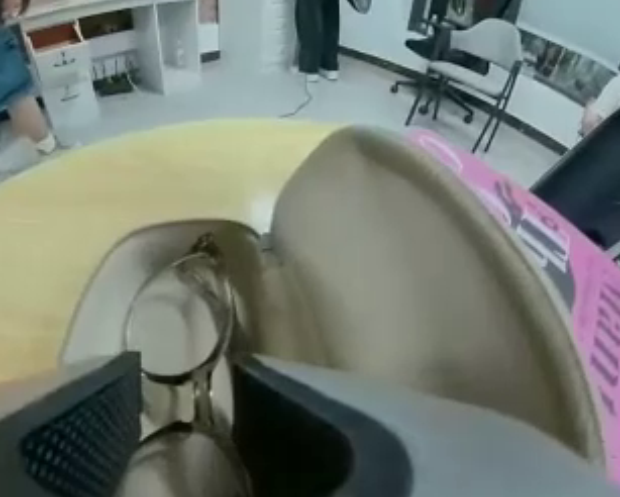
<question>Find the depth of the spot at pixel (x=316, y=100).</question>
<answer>2.093 meters</answer>
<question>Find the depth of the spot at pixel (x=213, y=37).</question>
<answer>2.387 meters</answer>
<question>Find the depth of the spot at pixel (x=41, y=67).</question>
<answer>1.056 meters</answer>
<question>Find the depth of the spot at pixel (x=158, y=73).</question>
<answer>1.781 meters</answer>
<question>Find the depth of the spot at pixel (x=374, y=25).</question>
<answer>2.721 meters</answer>
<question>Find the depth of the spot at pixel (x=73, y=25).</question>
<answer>1.180 meters</answer>
